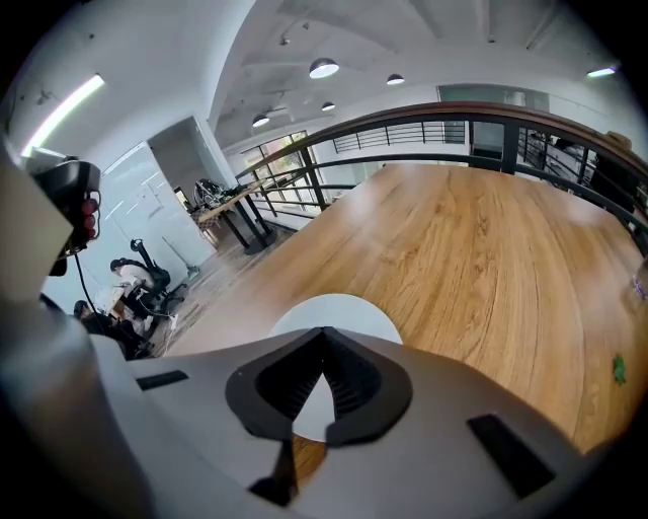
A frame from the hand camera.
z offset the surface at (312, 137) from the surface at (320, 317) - 0.719 m
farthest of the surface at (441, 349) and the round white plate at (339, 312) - the round white plate at (339, 312)
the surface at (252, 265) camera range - 1.755 m
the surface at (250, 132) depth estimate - 3.906 m
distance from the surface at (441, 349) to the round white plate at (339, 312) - 0.117 m
